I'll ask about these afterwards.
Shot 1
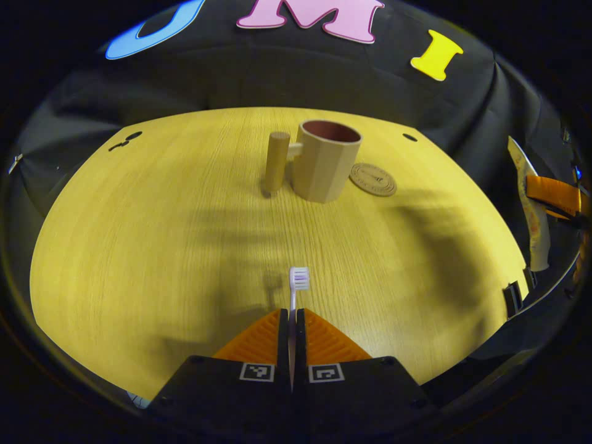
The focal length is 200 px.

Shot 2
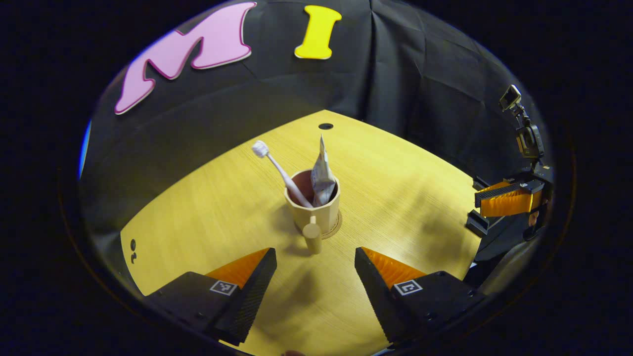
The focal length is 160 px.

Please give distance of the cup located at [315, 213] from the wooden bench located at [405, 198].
It comes to 228 millimeters.
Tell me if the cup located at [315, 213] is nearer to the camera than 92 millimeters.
no
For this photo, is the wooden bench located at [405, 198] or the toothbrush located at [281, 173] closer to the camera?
The nearer one is the toothbrush.
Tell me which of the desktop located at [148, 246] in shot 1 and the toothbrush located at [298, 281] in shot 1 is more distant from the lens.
The desktop is more distant.
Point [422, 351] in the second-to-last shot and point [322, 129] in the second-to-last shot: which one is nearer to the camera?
Pretty sure it's point [422, 351] in the second-to-last shot.
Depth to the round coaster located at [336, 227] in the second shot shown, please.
Close to 272 millimeters.
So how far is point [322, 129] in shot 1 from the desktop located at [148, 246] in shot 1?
It comes to 277 millimeters.
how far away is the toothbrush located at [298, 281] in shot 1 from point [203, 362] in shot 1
Around 99 millimeters, point to point.
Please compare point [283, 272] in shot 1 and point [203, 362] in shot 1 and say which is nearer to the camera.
It's point [203, 362] in shot 1.
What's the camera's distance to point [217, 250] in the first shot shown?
It's roughly 197 millimeters from the lens.
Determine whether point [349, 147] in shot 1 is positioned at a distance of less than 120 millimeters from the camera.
no
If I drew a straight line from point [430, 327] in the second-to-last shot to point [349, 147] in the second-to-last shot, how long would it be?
It comes to 257 millimeters.
